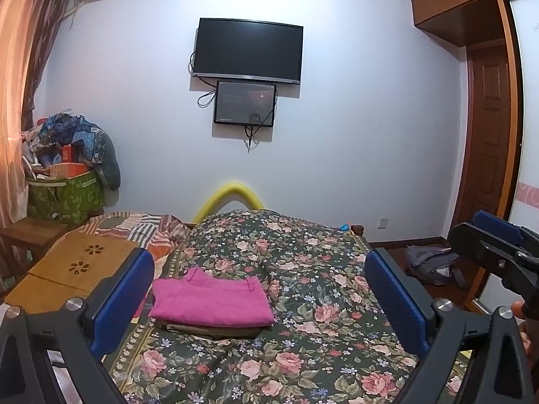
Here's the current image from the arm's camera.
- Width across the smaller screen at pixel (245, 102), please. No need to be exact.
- I'd estimate 41 centimetres.
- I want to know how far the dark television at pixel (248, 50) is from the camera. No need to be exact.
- Somewhere near 158 centimetres.
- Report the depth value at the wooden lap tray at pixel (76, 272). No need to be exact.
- I'd say 63 centimetres.
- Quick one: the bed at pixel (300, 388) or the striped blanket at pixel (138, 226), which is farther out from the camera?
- It would be the striped blanket.
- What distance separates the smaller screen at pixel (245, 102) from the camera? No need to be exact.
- I'd estimate 164 centimetres.
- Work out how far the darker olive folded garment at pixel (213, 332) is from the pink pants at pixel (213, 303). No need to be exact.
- ~7 centimetres
